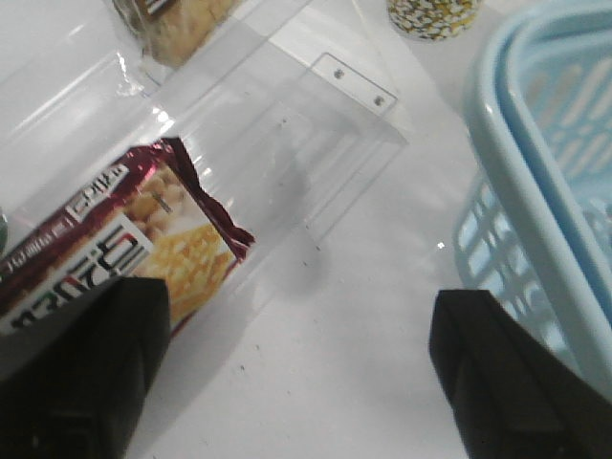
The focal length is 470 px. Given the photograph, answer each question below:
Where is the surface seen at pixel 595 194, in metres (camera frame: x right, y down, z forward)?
(0.229, -0.011, 0.376)

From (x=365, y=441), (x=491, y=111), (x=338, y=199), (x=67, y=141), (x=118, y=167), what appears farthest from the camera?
(x=67, y=141)

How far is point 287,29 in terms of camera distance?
463 mm

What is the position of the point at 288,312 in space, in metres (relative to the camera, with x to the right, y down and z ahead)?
(-0.014, 0.077, 0.348)

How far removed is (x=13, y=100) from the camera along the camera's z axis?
1.416ft

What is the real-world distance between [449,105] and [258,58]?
183mm

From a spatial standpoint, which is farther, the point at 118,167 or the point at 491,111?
the point at 118,167

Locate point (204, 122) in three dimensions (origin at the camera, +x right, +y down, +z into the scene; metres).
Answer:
(-0.091, -0.076, 0.419)

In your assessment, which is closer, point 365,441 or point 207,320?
point 365,441

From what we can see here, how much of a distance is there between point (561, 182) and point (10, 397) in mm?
183

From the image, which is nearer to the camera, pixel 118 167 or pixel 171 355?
pixel 118 167

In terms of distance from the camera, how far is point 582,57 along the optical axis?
0.239m

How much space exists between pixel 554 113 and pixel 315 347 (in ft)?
0.716

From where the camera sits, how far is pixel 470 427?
0.082 m

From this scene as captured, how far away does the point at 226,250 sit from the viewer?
0.326m

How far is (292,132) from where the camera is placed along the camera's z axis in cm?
41.3

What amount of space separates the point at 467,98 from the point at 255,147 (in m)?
0.227

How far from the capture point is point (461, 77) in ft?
1.423

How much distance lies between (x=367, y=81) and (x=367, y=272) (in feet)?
0.597

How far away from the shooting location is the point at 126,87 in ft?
1.435

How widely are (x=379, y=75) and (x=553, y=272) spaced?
303mm

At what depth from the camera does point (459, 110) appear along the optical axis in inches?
16.49

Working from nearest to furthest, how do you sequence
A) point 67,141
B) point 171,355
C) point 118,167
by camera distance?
point 118,167 → point 171,355 → point 67,141
